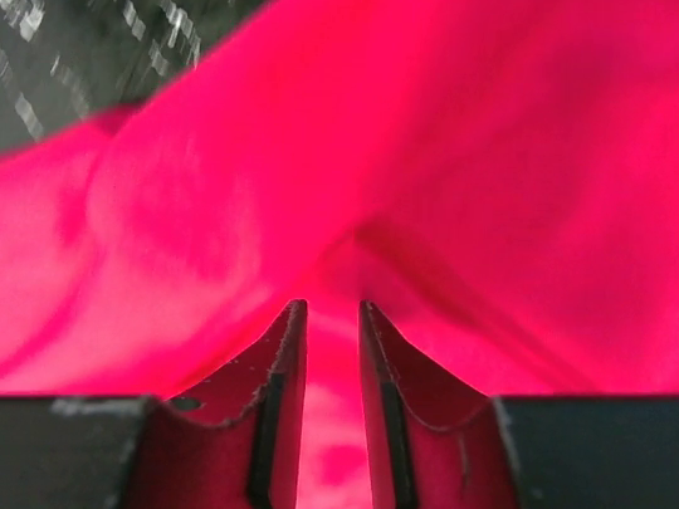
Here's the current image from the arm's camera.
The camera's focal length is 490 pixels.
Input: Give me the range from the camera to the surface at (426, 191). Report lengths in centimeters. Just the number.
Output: 13.6
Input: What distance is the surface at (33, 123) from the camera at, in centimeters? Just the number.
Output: 16.7
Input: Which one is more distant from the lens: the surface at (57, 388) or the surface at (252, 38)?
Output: surface at (57, 388)
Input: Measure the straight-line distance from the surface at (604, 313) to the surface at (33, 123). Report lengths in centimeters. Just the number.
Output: 19.2
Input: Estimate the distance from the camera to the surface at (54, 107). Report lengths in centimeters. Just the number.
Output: 16.2
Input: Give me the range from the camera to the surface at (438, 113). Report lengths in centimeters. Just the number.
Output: 12.8
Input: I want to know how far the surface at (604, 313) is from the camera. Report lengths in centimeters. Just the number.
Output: 13.9
